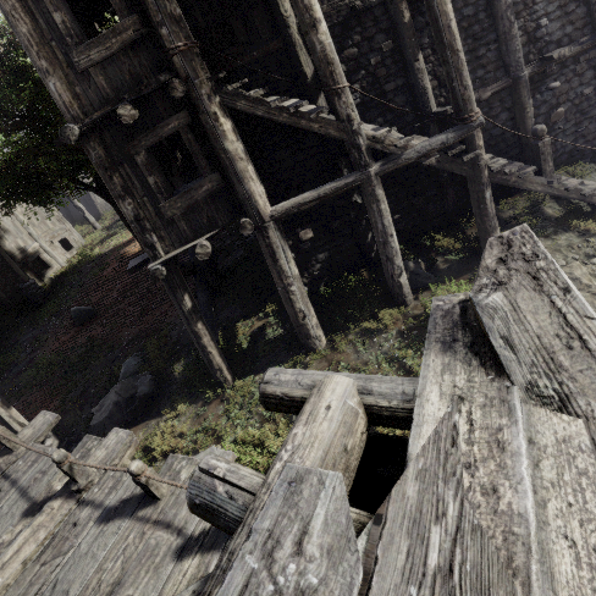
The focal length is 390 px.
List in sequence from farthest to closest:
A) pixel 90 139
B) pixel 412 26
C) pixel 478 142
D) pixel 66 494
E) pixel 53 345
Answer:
pixel 53 345
pixel 412 26
pixel 478 142
pixel 90 139
pixel 66 494

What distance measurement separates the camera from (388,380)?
7.80 feet

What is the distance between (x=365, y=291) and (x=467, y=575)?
8989mm

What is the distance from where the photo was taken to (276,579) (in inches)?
58.8

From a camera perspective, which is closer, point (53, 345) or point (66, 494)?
point (66, 494)

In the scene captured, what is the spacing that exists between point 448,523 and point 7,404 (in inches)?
415

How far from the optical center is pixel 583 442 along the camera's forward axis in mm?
1668

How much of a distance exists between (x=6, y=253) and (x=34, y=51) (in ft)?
61.5

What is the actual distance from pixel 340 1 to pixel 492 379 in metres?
9.14

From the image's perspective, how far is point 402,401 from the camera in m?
2.26

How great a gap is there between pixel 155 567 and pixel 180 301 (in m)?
4.71

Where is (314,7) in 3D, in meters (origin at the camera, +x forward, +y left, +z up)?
(6.21, -0.28, 4.95)

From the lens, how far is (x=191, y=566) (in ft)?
15.4

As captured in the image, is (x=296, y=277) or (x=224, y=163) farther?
(x=296, y=277)

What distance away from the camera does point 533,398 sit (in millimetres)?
1905

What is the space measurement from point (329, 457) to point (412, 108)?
9652 mm

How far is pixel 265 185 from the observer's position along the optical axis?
9604mm

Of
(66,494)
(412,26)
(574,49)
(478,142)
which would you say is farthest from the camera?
(574,49)

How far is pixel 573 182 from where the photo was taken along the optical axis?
342 inches

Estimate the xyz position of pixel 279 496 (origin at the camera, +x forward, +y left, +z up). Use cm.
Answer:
(180, 8, -85)

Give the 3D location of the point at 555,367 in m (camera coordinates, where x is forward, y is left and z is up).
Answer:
(1.93, -1.23, -0.32)

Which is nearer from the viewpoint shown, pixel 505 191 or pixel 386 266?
pixel 386 266

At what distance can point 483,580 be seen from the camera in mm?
1353
